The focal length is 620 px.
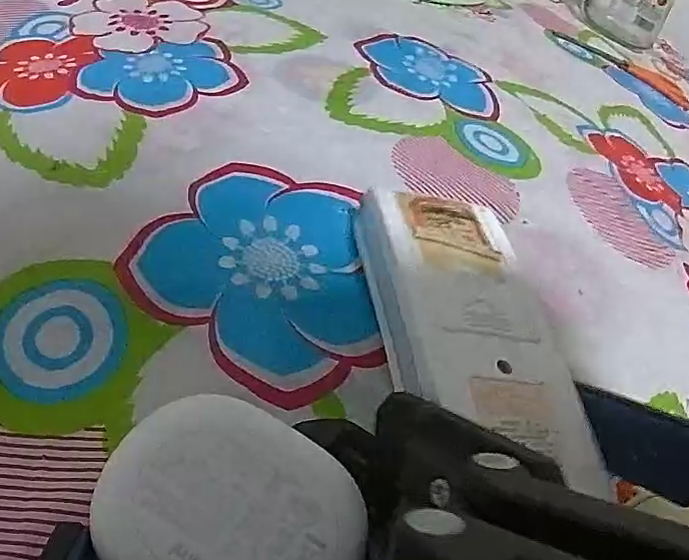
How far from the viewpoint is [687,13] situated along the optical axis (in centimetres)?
63.2

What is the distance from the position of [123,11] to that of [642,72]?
39.3cm

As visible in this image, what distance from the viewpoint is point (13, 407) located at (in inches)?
5.04

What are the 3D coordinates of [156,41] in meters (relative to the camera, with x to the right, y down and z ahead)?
(-0.083, -0.116, 0.268)

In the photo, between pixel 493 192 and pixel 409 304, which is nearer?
pixel 409 304

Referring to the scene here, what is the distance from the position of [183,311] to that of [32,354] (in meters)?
0.042

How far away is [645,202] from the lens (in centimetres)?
28.3

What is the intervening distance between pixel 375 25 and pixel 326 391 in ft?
0.839

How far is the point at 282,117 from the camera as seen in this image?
0.789ft

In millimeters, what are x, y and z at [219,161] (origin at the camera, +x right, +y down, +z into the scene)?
(-42, -42, 211)

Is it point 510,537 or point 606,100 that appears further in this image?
point 606,100

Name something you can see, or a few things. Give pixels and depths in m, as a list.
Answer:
- rounded grey-white case [229,527]: 0.098 m

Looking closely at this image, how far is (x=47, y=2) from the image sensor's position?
283 millimetres

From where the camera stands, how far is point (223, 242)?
18.3cm

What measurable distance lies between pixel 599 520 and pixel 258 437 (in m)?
0.063

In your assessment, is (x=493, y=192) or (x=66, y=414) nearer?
(x=66, y=414)

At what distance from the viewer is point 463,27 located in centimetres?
37.8

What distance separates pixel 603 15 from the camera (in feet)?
1.586
